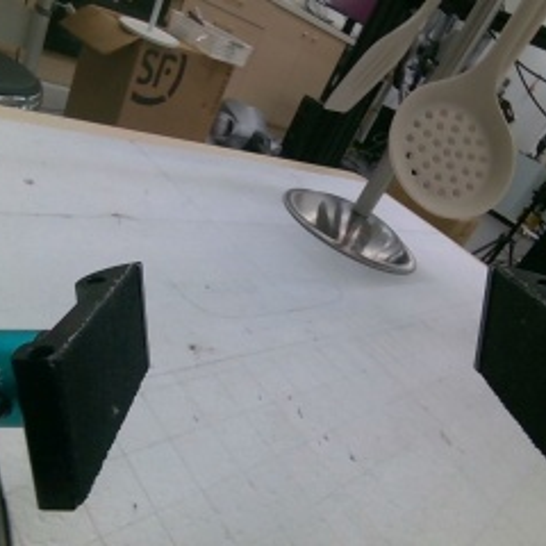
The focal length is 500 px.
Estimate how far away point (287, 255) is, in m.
0.378
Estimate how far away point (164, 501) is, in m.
0.167
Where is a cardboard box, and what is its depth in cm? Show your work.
Location: (146, 87)
Endpoints: (78, 59), (217, 109)
Size in pixels = √((217 − 78)² + (109 − 59)²) = 148 px
True size ≈ 55.0 cm
Depth = focal length × true size / size in pixels = 500 × 55.0 / 148 = 185.8 cm
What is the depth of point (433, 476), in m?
0.239
